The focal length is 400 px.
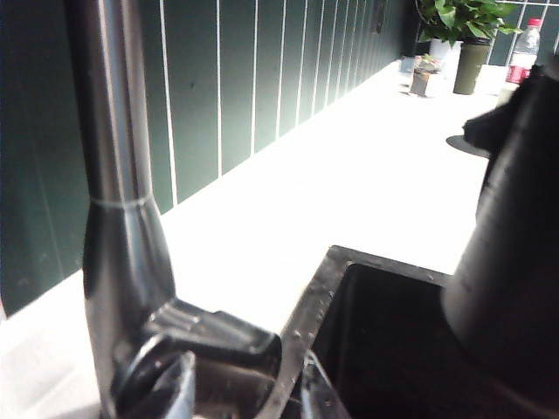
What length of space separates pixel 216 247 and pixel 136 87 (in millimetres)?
265

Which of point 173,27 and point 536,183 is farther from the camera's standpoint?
point 173,27

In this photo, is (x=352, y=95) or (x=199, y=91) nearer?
(x=199, y=91)

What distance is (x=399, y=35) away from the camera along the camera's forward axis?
1.453 m

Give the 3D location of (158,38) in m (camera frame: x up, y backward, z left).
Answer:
(0.121, -0.280, 0.090)

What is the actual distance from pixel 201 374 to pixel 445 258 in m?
0.322

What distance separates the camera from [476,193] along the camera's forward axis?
0.572m

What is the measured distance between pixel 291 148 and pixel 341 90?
32.5 centimetres

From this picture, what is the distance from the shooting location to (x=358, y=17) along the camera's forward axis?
2.663 ft

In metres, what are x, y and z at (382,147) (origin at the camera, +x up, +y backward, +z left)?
(0.119, -0.743, -0.178)

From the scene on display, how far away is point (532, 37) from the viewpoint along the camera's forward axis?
4.032 ft

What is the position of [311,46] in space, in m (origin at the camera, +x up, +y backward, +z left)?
(0.241, -0.585, -0.036)

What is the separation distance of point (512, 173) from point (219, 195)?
0.299 meters

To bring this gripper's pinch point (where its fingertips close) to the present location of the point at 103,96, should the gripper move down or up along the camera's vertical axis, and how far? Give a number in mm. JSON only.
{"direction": "up", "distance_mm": 78}

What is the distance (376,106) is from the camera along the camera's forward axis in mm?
1048

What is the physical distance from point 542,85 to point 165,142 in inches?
10.22

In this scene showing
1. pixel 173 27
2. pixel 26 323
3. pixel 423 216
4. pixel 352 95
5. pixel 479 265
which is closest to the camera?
pixel 479 265

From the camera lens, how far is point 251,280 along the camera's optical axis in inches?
14.09

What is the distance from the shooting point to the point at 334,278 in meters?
0.362

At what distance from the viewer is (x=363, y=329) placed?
40.6 cm

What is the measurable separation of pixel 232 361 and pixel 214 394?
0.014m

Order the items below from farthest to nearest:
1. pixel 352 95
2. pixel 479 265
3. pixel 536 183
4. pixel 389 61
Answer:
pixel 389 61 → pixel 352 95 → pixel 479 265 → pixel 536 183

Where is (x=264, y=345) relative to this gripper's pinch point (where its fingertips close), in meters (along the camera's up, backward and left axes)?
(-0.019, -0.074, 0.000)

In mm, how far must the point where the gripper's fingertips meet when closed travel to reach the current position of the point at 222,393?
74

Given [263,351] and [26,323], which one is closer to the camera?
[263,351]

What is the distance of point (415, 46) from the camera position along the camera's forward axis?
168.2 cm

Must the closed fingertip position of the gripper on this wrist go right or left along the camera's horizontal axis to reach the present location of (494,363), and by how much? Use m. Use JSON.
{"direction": "right", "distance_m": 0.086}
